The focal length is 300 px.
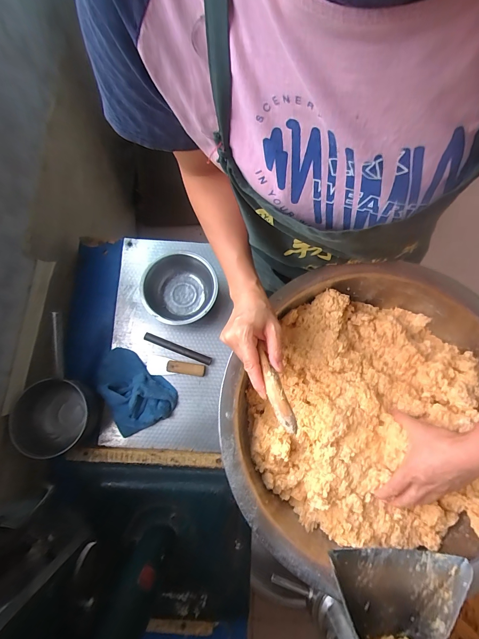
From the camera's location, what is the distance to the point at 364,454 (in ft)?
1.450

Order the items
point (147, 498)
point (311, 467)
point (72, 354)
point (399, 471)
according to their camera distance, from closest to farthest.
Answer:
1. point (399, 471)
2. point (311, 467)
3. point (147, 498)
4. point (72, 354)

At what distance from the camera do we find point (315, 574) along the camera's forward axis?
386 millimetres

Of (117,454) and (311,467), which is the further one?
(117,454)

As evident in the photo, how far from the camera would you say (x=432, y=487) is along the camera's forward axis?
37.9 cm

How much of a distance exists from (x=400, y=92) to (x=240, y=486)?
1.428ft

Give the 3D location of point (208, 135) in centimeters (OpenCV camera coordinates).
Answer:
(-2.7, -15.9, 26.0)

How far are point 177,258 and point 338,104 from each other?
0.604 meters

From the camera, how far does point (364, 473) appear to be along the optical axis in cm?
44.1

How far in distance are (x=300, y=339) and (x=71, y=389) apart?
0.610m

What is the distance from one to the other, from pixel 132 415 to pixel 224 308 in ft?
1.137

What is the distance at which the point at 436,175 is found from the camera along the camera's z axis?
220mm

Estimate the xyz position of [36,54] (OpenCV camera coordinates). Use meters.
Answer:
(-0.472, -0.617, 0.699)

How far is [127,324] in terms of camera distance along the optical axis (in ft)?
2.565

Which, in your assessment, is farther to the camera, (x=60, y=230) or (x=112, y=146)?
(x=112, y=146)

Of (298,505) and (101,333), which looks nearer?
(298,505)

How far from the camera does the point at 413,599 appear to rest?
37.0 centimetres

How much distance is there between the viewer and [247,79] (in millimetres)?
202

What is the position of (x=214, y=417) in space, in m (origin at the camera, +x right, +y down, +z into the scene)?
(-0.062, 0.246, 0.750)

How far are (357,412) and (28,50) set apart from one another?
100.7 cm

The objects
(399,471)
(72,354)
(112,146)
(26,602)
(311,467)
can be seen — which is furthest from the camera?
(112,146)

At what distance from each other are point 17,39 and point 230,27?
2.555 ft

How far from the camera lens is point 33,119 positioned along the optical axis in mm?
679
